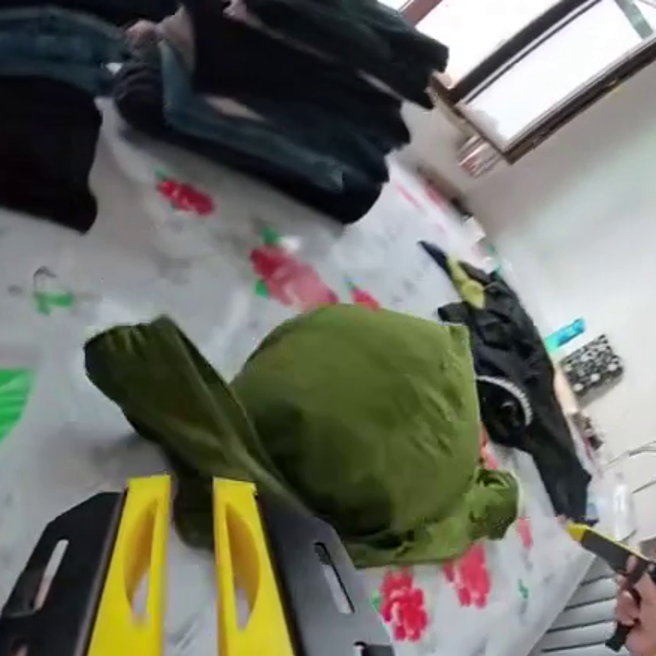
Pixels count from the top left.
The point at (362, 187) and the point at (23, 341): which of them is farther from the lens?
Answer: The point at (362, 187)
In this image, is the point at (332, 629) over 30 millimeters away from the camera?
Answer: Yes
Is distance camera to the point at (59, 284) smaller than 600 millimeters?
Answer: Yes
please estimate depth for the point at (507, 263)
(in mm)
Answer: 2400 millimeters
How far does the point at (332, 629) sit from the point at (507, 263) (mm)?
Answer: 2583 millimeters
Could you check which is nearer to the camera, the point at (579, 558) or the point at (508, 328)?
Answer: The point at (579, 558)
